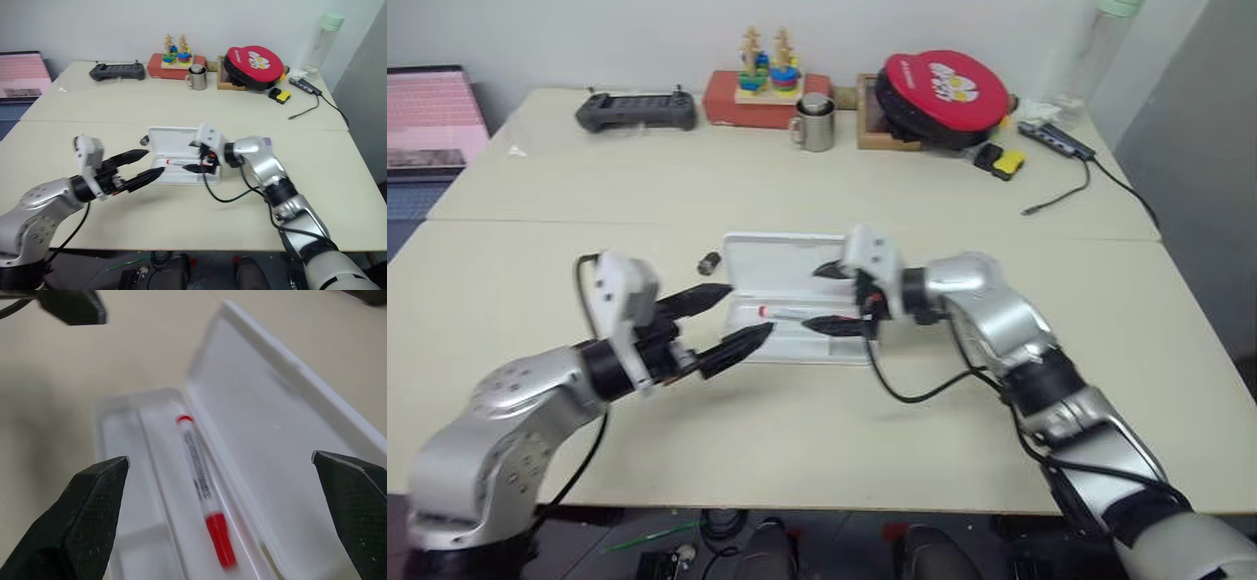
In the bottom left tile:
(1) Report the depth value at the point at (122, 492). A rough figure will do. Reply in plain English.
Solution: Seen from the camera, the point at (122, 492) lies at a depth of 10 cm.
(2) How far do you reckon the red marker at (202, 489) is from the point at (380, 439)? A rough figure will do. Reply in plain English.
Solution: As the crow flies, the red marker at (202, 489) to the point at (380, 439) is 12 cm.
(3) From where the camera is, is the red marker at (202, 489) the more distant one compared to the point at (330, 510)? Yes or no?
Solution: yes
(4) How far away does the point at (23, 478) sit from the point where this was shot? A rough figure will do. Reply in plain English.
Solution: The range from the camera to the point at (23, 478) is 19 cm.
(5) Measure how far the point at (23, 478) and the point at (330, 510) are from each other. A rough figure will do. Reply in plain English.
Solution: The 3D distance between the point at (23, 478) and the point at (330, 510) comes to 20 cm.
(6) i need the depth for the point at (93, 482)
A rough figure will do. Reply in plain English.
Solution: The distance from the camera to the point at (93, 482) is 7 cm.
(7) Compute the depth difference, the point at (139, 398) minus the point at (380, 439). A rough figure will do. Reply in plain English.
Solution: Behind the point at (380, 439), at a greater camera distance, sits the point at (139, 398), by 16 cm.
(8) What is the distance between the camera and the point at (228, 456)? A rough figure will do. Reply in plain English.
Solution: The point at (228, 456) is at a depth of 20 cm.
